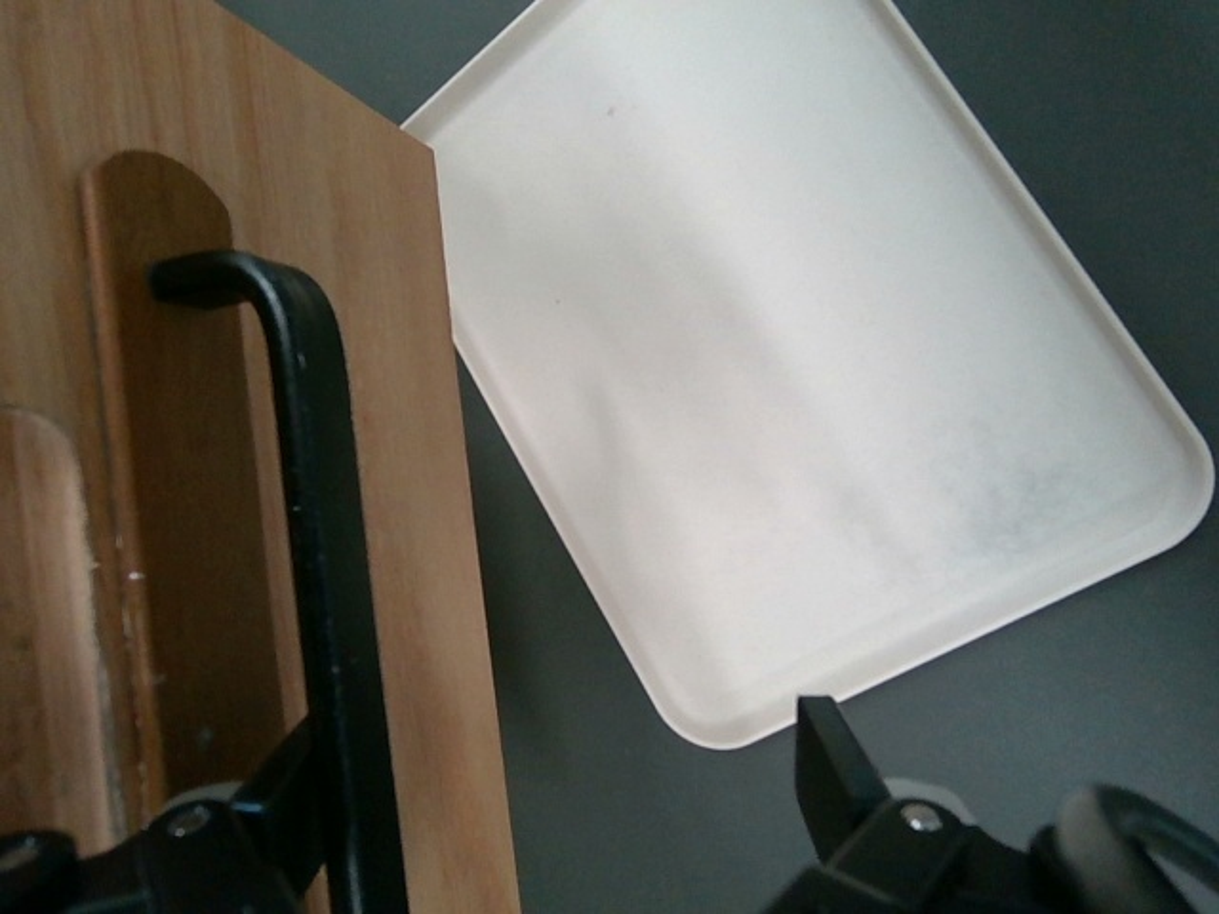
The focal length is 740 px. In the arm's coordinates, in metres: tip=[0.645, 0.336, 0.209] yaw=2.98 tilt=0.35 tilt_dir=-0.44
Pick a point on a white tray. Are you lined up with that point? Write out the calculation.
White tray: pixel (831, 419)
Spot straight below the gripper: (752, 546)
Offset right in the picture ≈ 0.038 m
Offset up in the picture ≈ 0.063 m
Picture right, in the arm's axes = (cos(yaw), sin(yaw)) = (cos(2.98), sin(2.98)) = (-0.987, 0.161)
Picture up, in the arm's axes = (-sin(yaw), cos(yaw)) = (-0.161, -0.987)
Move = offset right × picture right + offset up × picture up = 0.038 × (-0.987, 0.161) + 0.063 × (-0.161, -0.987) = (-0.048, -0.056) m
Target = tip + move = (0.645, 0.336) + (-0.048, -0.056) = (0.597, 0.280) m
Length of the move = √((-0.048)² + (-0.056)²) = 0.074 m
Lined up (within 0.02 m)? 0.074 ≥ 0.02, so no
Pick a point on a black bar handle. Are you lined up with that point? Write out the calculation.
Black bar handle: pixel (349, 728)
Spot straight below the gripper: (752, 546)
Offset right in the picture ≈ -0.023 m
Offset up in the picture ≈ 0.009 m (measured parallel to the ground, though from here the point appears below the landing spot)
Picture right, in the arm's axes = (cos(yaw), sin(yaw)) = (cos(2.98), sin(2.98)) = (-0.987, 0.161)
Picture up, in the arm's axes = (-sin(yaw), cos(yaw)) = (-0.161, -0.987)
Move = offset right × picture right + offset up × picture up = -0.023 × (-0.987, 0.161) + 0.009 × (-0.161, -0.987) = (0.021, -0.013) m
Target = tip + move = (0.645, 0.336) + (0.021, -0.013) = (0.666, 0.323) m
Length of the move = √(0.021² + (-0.013)²) = 0.025 m
Lined up (within 0.02 m)? 0.025 ≥ 0.02, so no
